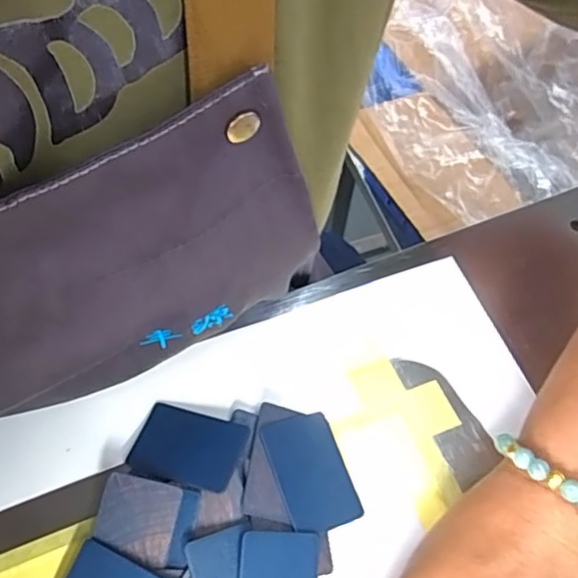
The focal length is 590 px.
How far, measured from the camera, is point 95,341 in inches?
8.54

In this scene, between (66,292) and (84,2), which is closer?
(84,2)

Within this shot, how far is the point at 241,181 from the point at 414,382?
15.3 cm

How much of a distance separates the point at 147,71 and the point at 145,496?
0.586ft

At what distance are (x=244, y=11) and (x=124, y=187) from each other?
6.5 centimetres

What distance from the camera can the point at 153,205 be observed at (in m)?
0.187

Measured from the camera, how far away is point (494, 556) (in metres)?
0.210

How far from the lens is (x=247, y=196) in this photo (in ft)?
0.678

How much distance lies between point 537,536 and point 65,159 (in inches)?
8.00

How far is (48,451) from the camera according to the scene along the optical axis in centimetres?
28.0

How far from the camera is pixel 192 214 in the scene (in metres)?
0.196

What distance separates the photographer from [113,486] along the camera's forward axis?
0.259 m

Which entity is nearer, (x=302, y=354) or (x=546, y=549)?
(x=546, y=549)

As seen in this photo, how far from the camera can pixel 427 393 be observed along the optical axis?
30.1 cm

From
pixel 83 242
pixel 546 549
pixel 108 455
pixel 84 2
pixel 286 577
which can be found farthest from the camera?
pixel 108 455

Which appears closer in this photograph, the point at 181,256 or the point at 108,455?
the point at 181,256

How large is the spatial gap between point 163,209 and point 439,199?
1.275 feet

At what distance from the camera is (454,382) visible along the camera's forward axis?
304 mm

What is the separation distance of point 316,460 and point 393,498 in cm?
3.9

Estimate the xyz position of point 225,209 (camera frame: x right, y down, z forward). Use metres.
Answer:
(-0.022, -0.027, 0.203)

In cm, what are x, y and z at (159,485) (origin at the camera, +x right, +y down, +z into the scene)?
(-5.8, 8.7, 26.1)

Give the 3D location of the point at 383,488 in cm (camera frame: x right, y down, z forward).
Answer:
(4.3, 9.3, 27.9)

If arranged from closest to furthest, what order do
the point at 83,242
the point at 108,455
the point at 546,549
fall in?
1. the point at 83,242
2. the point at 546,549
3. the point at 108,455
